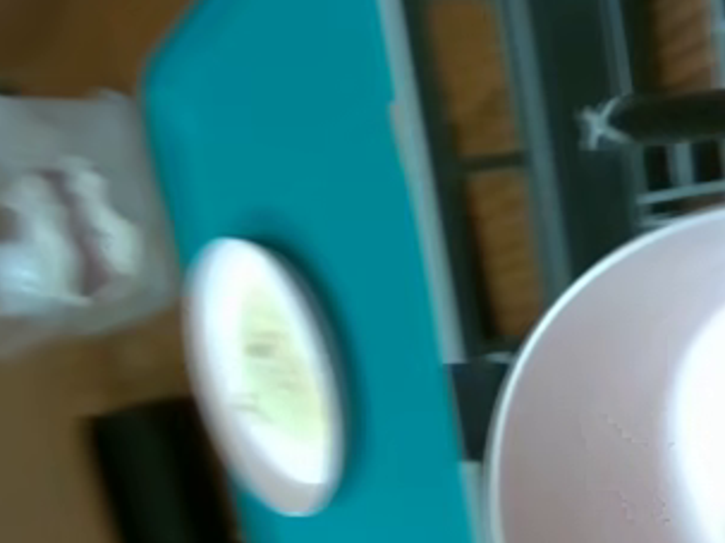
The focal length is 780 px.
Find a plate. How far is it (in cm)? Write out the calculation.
Position in the image: (257, 343)
Endpoints: (237, 241), (291, 513)
Size in pixels = sqrt((291 - 237)**2 + (513 - 241)**2) = 277 px
True size ~ 18.5 cm
Depth = focal length * true size / size in pixels = 780 * 18.5 / 277 = 52.1 cm
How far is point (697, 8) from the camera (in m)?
0.239
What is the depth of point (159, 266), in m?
0.657
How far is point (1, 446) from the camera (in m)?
1.088
